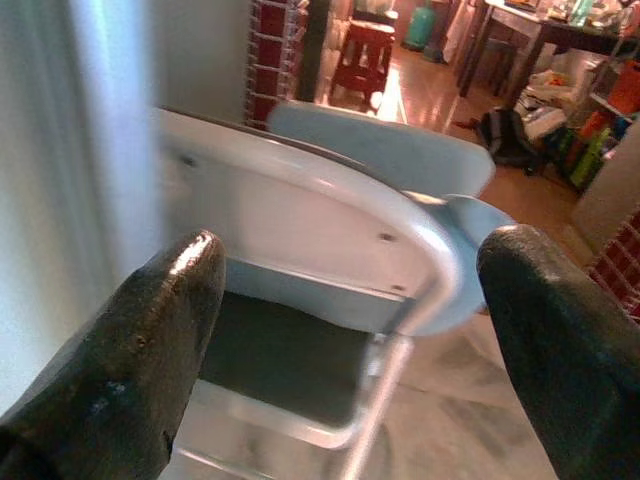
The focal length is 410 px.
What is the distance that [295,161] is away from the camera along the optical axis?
0.788 ft

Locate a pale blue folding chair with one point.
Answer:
(400, 159)

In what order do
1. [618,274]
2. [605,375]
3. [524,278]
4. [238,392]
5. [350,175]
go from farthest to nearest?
[618,274], [238,392], [350,175], [524,278], [605,375]

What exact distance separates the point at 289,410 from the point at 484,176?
44.6cm

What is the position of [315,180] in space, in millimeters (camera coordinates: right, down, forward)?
(-2, -32, 243)

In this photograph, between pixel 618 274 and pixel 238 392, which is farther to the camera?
pixel 618 274

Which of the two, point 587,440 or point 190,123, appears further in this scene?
point 190,123

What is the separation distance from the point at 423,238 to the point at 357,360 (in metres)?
0.334

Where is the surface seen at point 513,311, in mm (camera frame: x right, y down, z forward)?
(40, 16, 82)

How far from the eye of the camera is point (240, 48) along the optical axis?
69.4 centimetres

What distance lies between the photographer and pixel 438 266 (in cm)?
27.7

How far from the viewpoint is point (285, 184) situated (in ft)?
0.865

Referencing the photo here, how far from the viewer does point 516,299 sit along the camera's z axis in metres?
0.081

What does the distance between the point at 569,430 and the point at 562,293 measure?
23 millimetres

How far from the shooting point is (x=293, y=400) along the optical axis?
487 millimetres

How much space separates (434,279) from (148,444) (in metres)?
0.256

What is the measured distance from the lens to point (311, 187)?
24.8 centimetres

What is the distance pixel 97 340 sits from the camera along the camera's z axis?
2.37 inches
